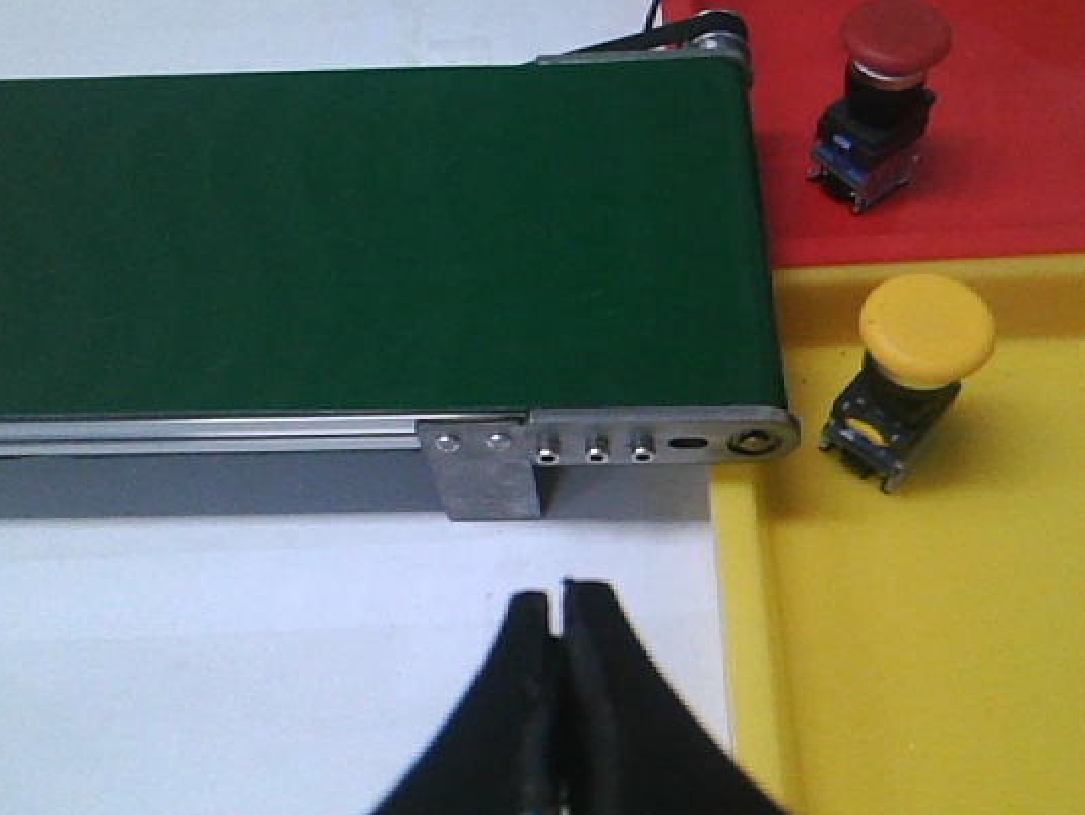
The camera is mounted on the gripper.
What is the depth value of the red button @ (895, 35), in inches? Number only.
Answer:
14.2
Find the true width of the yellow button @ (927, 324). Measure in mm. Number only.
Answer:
37
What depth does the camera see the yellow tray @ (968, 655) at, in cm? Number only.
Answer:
31.9
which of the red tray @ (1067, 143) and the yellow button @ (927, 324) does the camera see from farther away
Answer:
red tray
